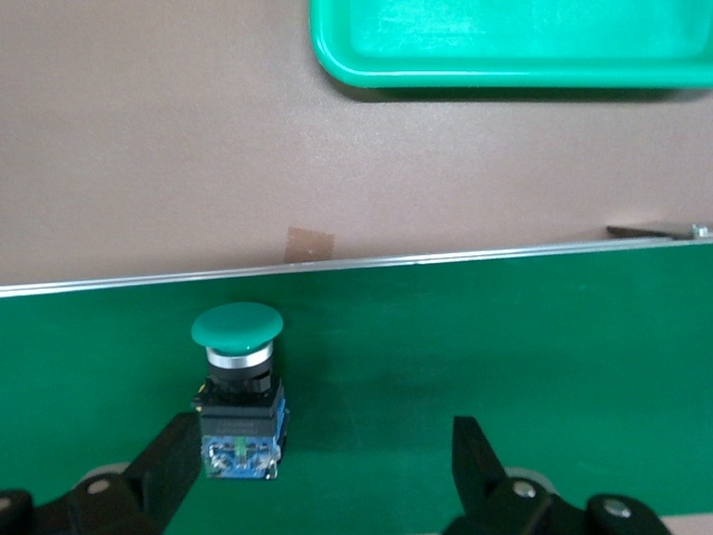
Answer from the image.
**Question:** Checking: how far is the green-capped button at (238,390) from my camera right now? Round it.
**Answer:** 0.18 metres

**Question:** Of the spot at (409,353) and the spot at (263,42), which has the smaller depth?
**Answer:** the spot at (409,353)

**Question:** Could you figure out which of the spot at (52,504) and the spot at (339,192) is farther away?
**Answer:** the spot at (339,192)

